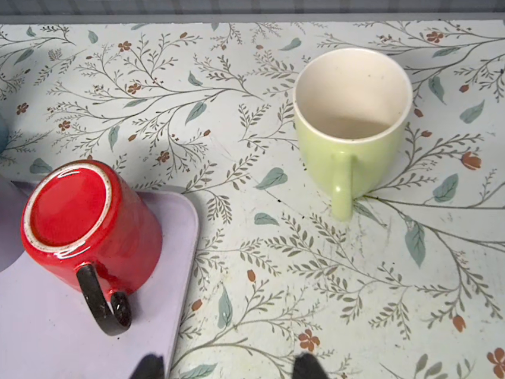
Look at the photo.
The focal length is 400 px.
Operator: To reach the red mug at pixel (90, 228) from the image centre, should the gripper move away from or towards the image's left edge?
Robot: Towards
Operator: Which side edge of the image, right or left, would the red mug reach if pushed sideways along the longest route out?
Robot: Right
